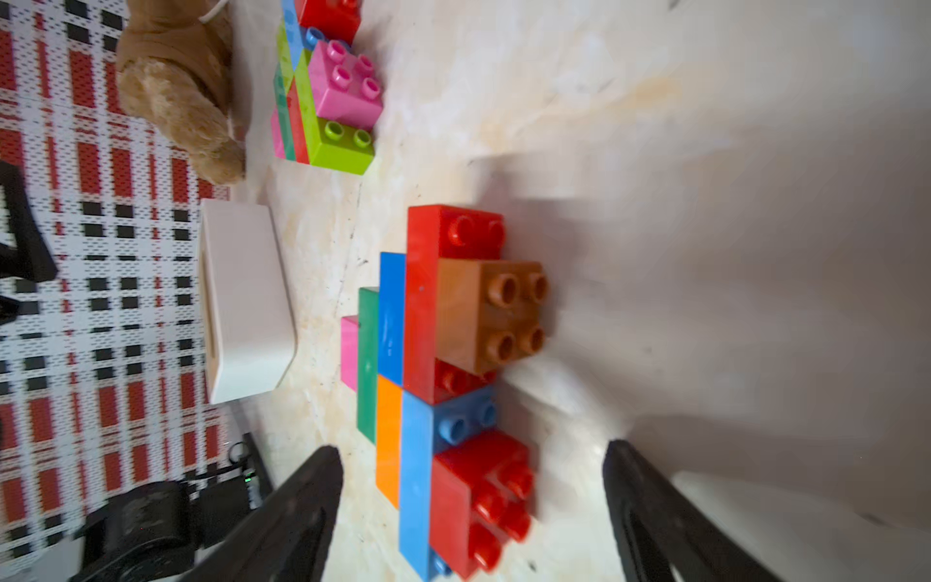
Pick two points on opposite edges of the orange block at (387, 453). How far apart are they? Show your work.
Actual size ~ 4.6 cm
Edge pixels: (386, 497), (389, 380)
Size in pixels = sqrt((389 - 386)**2 + (497 - 380)**2) = 117 px
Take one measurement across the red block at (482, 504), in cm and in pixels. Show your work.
Actual size ~ 3.3 cm
Edge pixels: (431, 502), (524, 506)
Size in pixels = sqrt((524 - 431)**2 + (506 - 502)**2) = 93 px
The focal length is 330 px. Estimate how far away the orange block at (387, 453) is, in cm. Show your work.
Distance from the camera = focal length * actual size / size in pixels = 330 * 4.6 / 117 = 13.0 cm
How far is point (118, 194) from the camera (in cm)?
52.3
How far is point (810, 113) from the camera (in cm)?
6.8
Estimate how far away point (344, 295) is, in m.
0.238
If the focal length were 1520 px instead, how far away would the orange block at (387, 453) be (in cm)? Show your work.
Distance from the camera = focal length * actual size / size in pixels = 1520 * 4.6 / 117 = 59.8 cm
